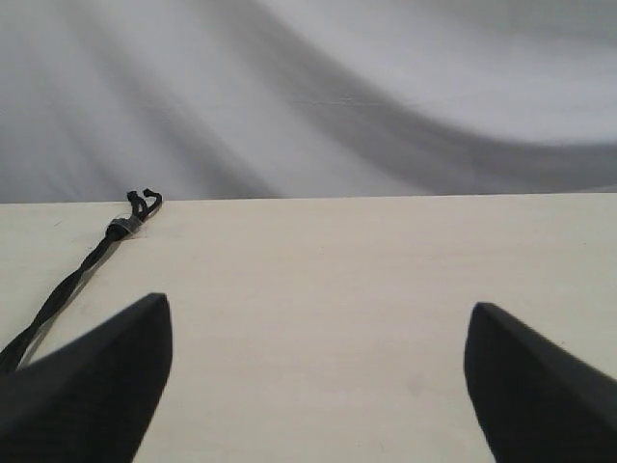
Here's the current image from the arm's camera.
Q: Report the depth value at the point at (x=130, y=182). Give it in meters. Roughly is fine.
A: I'd say 0.98 meters.
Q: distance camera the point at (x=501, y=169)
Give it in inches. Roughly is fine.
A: Its depth is about 37 inches.
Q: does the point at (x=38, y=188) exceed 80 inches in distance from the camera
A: no
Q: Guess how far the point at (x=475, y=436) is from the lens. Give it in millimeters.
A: That's 332 millimeters.
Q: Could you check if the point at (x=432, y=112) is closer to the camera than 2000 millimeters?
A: yes
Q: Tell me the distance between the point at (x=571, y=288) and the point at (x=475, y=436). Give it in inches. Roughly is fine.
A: The distance is about 9 inches.
